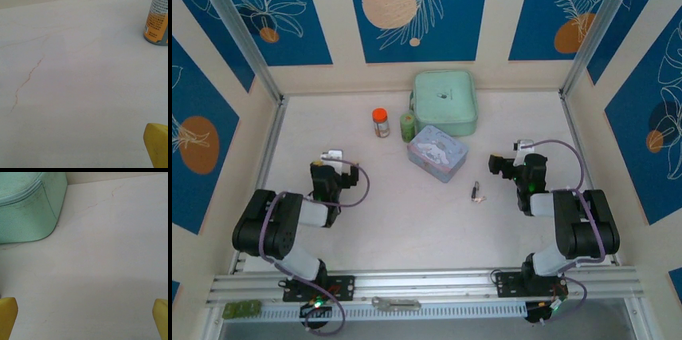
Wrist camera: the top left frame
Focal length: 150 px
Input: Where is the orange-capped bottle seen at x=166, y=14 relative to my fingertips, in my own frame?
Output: 12.3 centimeters right, 6.0 centimeters up and 13.0 centimeters forward
